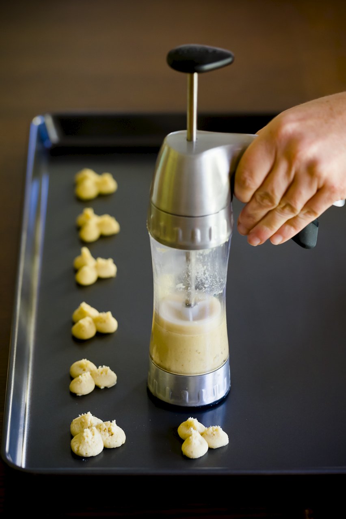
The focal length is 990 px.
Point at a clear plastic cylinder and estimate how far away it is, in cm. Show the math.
Position in the image: (189, 309)
Edge pixels: (189, 375), (190, 250)
Span in the image = √((190 - 189)² + (375 - 250)²) = 125 px
Physical span ≈ 9.6 cm
Depth = focal length × physical span / span in the image = 990 × 9.6 / 125 = 76.0 cm
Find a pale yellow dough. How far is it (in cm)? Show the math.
Position in the image: (94, 434)
Edge pixels: (71, 434), (125, 436)
Span in the image = √((125 - 71)² + (436 - 434)²) = 54 px
Physical span ≈ 4.1 cm
Depth = focal length × physical span / span in the image = 990 × 4.1 / 54 = 75.2 cm
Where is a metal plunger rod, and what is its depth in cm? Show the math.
Position in the image: (192, 106)
Edge pixels: (192, 141), (193, 72)
Span in the image = √((193 - 192)² + (141 - 72)²) = 69 px
Physical span ≈ 4.8 cm
Depth = focal length × physical span / span in the image = 990 × 4.8 / 69 = 68.9 cm
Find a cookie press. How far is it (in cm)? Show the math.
Position in the image: (191, 249)
Edge pixels: (185, 405), (198, 47)
Span in the image = √((198 - 185)² + (405 - 47)²) = 358 px
Physical span ≈ 26.6 cm
Depth = focal length × physical span / span in the image = 990 × 26.6 / 358 = 73.6 cm
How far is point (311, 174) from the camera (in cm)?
70.1
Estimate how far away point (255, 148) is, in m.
0.694
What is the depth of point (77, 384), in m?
0.803
